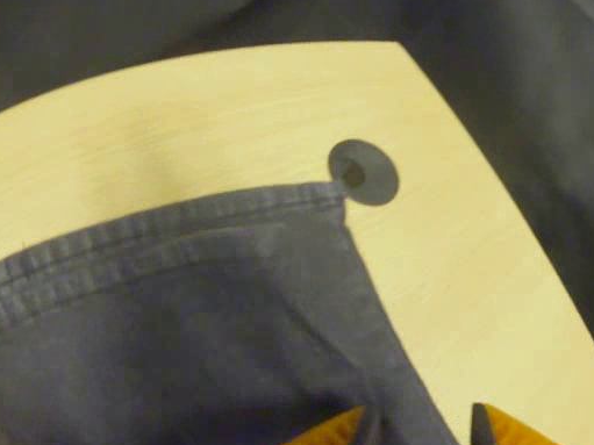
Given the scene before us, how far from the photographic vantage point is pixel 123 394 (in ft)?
0.45

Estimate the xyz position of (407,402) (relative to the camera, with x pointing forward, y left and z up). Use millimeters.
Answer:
(171, -53, -110)

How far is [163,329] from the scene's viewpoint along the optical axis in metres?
0.16

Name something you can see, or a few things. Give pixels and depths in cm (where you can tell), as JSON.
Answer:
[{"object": "light wooden table", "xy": [492, 294]}, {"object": "jeans", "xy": [190, 329], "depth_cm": 16.2}]

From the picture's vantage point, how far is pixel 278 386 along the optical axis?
0.523 ft

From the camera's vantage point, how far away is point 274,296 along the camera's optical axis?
0.600 feet

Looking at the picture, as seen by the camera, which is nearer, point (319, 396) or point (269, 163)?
point (319, 396)

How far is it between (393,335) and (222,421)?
0.348 feet

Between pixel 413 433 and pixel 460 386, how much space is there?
4.9 cm

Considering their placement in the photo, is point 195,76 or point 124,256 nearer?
point 124,256

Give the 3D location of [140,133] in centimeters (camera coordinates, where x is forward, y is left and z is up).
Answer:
(20.6, 9.8, 6.0)

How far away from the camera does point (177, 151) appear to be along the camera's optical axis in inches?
8.21

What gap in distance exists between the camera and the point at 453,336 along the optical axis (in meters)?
0.20

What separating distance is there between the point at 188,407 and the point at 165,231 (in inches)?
3.68

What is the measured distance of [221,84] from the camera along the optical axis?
0.792ft

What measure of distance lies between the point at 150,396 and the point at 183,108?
0.18 metres

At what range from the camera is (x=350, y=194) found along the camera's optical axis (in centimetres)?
23.0
